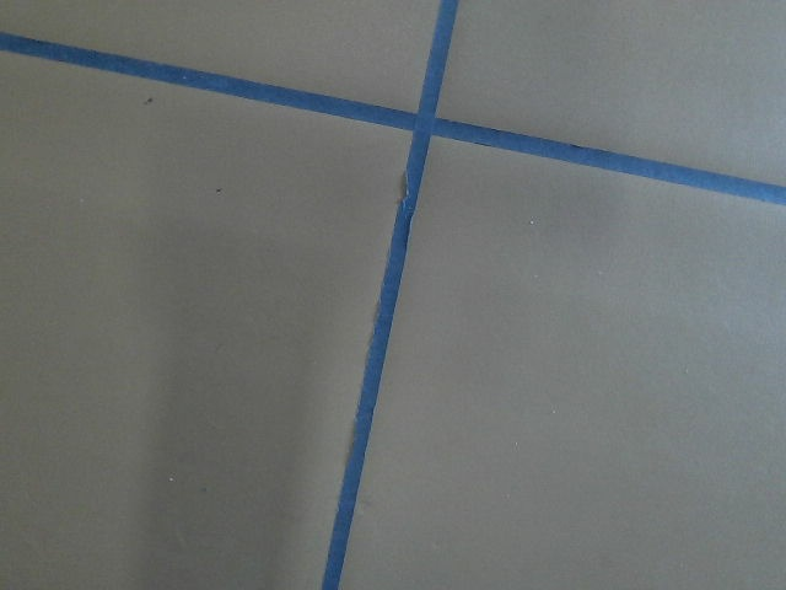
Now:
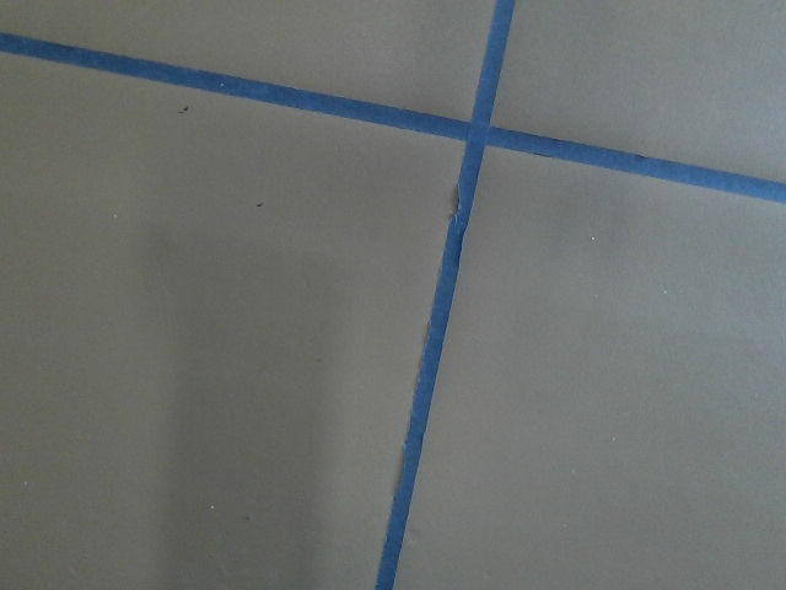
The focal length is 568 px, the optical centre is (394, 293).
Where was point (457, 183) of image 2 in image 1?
[405, 170]
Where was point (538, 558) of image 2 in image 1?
[484, 528]
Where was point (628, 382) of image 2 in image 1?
[566, 359]
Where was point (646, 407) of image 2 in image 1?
[584, 382]
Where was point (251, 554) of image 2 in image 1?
[209, 526]
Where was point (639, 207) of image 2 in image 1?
[574, 193]
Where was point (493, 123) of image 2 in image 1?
[438, 114]
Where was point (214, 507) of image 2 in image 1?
[173, 479]
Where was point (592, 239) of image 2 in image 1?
[531, 223]
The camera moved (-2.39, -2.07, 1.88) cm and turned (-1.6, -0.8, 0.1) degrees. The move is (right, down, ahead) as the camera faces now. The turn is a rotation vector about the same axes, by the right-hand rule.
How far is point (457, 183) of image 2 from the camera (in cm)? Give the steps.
Same point in image 1: (405, 170)
Lens distortion: small
Corrected for the turn = (405, 170) rotated by (1.6, 0.8, -0.1) degrees = (413, 153)
Parallax in x = 413 - 457 = -44 px
Pixels from centre = 413 - 394 = 19 px
Depth = (focal length * move right - pixels from centre * move ahead) / parallax = (568 * (-2.39) - 19 * 1.88) / (-44) = (-1357.52 - 35.72) / (-44) = -1393.24 / (-44) = 31.7 cm
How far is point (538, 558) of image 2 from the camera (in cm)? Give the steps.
Same point in image 1: (484, 528)
Lens distortion: small
Corrected for the turn = (484, 528) rotated by (1.6, 0.8, -0.1) degrees = (492, 510)
Parallax in y = 510 - 558 = -48 px
Pixels from centre = 510 - 293 = 217 px
Depth = (focal length * move down - pixels from centre * move ahead) / parallax = (568 * (-2.07) - 217 * 1.88) / (-48) = (-1175.76 - 407.96) / (-48) = -1583.72 / (-48) = 33.0 cm
